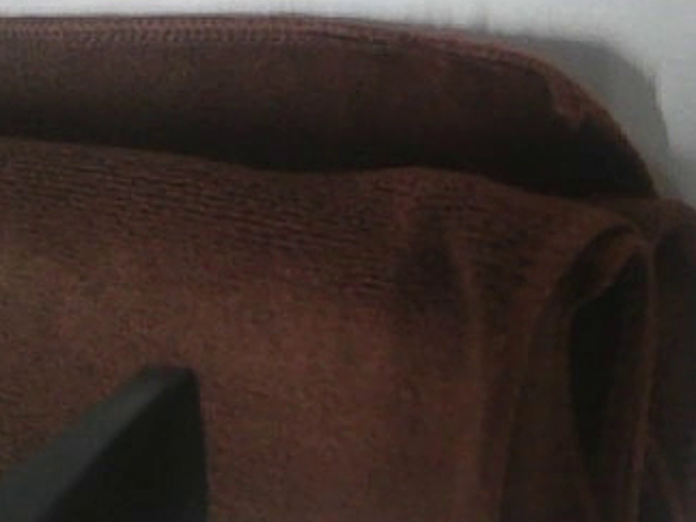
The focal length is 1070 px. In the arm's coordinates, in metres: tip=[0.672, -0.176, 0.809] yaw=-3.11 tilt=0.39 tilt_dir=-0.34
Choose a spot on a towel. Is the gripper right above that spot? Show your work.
Towel: pixel (440, 305)
Going straight down, the gripper lands at: (615, 302)
Error right in the image ≈ -0.021 m
Error up in the image ≈ 0.004 m
Image right, in the arm's axes = (cos(yaw), sin(yaw)) = (cos(-3.11), sin(-3.11)) = (-1.000, -0.032)
Image up, in the arm's axes = (-sin(yaw), cos(yaw)) = (0.032, -1.000)
Move = error right * image right + error up * image up = -0.021 * (-1.000, -0.032) + 0.004 * (0.032, -1.000) = (0.021, -0.003) m
Goal = tip + move = (0.672, -0.176) + (0.021, -0.003) = (0.693, -0.179) m
Length of the move = sqrt(0.021^2 + (-0.003)^2) = 0.021 m
Lined up (within 0.02 m)? 0.021 >= 0.02, so no
